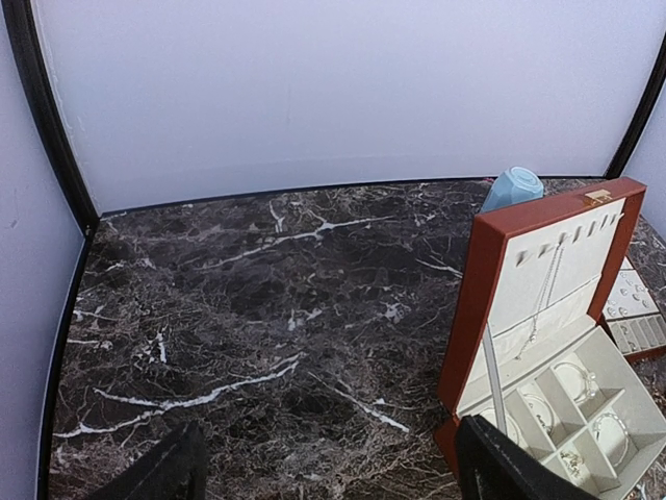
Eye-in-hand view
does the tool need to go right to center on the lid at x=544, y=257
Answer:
yes
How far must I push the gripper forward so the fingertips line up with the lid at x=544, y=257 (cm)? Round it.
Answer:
15 centimetres ahead.
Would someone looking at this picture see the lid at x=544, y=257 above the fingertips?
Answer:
Yes.
